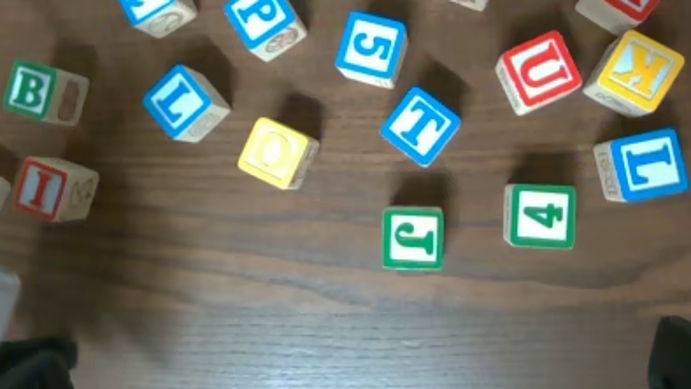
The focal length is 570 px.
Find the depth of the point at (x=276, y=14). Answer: roughly 11.6 inches
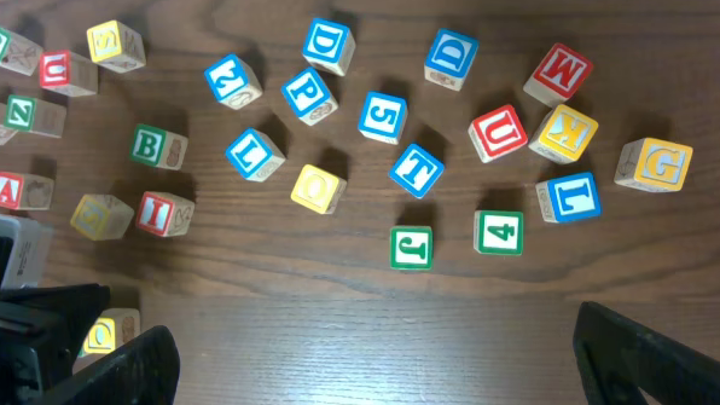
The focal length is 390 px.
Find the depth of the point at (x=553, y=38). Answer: roughly 11.8 inches
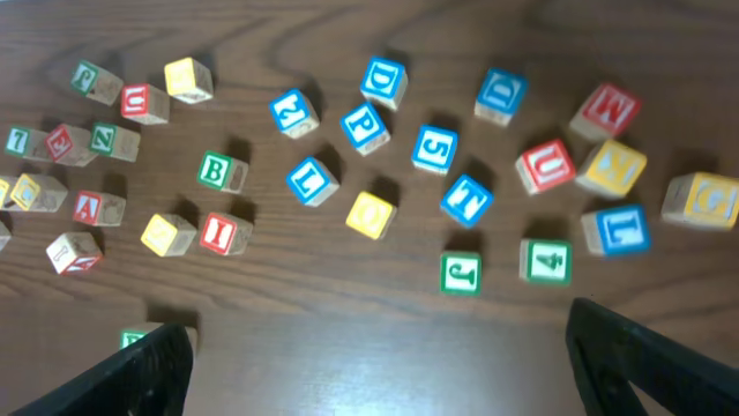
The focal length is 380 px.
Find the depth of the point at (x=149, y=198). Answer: roughly 15.1 inches
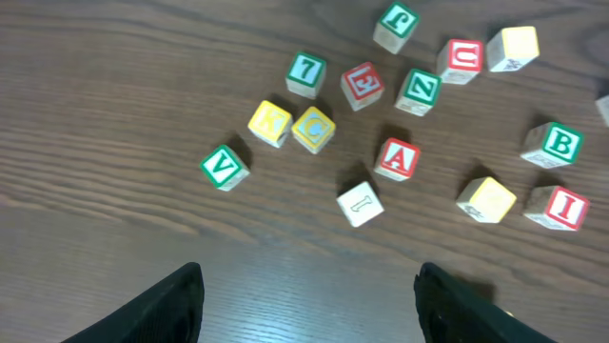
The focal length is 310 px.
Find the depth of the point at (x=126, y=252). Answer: roughly 11.8 inches
